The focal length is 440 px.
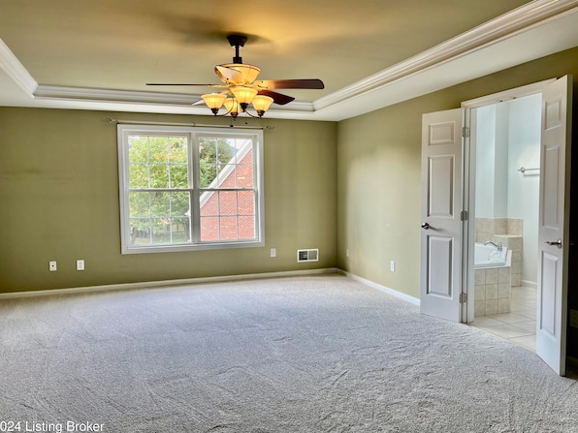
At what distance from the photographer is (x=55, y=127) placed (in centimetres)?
546

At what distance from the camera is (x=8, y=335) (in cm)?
400

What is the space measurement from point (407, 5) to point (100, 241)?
467 centimetres

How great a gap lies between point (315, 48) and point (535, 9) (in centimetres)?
161

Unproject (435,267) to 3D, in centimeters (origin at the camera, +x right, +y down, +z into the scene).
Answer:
(151, 53, 446)

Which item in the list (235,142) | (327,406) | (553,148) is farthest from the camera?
(235,142)

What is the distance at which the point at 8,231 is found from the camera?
5352mm

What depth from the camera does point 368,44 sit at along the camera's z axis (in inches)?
138

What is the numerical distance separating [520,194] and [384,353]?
150 inches

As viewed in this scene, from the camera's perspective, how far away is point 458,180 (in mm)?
4207

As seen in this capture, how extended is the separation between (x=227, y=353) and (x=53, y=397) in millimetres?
1250

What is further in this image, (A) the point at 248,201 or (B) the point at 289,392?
(A) the point at 248,201

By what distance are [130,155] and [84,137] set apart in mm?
586

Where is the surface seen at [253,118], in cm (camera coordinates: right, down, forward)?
(-51, -142, 629)

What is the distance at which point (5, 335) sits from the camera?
4000mm

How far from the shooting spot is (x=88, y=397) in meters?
2.82

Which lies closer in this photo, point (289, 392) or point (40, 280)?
point (289, 392)

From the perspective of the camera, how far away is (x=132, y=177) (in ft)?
19.2

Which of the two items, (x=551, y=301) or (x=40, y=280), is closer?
(x=551, y=301)

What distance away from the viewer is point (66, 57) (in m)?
3.81

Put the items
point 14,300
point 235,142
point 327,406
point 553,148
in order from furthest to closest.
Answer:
point 235,142 → point 14,300 → point 553,148 → point 327,406

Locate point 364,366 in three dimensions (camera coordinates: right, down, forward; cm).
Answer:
(56, 112, 325)

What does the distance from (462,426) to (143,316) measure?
10.8 ft
